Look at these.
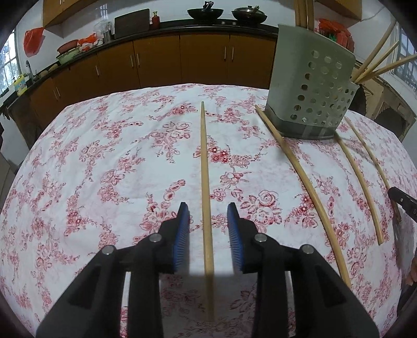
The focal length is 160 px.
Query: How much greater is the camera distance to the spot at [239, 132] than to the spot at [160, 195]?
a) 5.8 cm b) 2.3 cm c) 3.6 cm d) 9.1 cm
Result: a
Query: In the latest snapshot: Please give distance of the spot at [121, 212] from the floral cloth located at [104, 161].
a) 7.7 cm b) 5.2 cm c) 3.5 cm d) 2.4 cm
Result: a
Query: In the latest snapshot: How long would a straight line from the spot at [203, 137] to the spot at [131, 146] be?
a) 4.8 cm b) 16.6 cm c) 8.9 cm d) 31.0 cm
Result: c
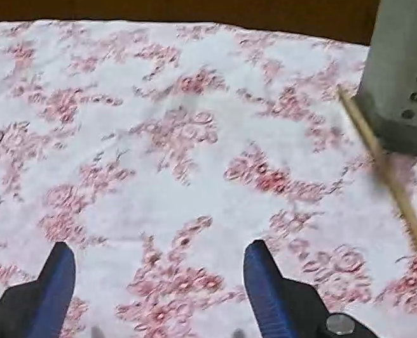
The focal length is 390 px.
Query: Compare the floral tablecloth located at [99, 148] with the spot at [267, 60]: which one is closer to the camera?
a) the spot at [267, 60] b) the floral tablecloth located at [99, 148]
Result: b
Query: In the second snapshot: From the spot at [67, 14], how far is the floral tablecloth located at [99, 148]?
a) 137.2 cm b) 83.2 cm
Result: a
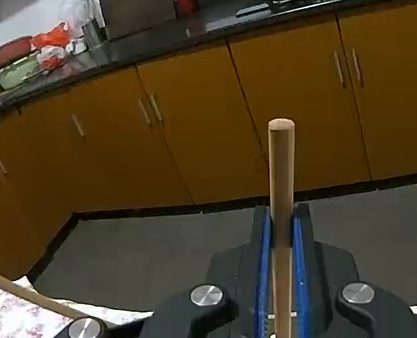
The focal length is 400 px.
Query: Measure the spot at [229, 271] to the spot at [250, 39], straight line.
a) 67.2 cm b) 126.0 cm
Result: b
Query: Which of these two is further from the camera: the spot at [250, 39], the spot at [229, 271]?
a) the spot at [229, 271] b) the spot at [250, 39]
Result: b
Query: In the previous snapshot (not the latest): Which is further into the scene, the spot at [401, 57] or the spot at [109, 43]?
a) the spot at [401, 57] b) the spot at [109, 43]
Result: b
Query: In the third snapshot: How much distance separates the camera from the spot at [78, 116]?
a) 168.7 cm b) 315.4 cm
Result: a
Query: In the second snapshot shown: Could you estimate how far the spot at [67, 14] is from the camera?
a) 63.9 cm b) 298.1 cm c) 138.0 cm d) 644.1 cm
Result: c
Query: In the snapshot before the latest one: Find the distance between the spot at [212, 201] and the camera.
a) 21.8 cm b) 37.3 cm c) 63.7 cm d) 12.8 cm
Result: a
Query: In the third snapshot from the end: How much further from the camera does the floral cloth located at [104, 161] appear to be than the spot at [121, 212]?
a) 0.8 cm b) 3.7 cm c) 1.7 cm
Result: b
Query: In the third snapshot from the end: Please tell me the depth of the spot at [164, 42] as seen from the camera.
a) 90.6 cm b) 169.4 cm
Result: a
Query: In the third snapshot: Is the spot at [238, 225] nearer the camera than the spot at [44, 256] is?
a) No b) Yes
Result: b
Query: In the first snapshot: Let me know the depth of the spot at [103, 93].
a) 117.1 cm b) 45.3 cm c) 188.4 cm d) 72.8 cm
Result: a
